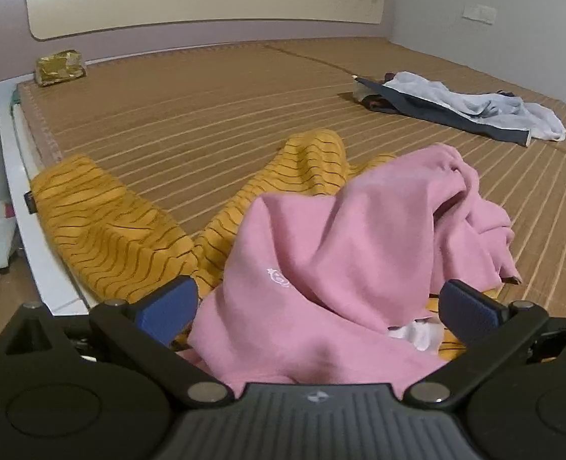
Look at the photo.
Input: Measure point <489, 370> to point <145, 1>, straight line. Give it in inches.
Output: 50.7 in
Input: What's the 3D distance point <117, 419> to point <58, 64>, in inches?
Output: 41.9 in
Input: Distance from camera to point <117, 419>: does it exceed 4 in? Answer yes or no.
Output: no
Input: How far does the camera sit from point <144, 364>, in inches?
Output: 2.9 in
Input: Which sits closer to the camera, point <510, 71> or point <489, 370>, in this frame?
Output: point <489, 370>
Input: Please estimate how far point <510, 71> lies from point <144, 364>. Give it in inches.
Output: 77.6 in
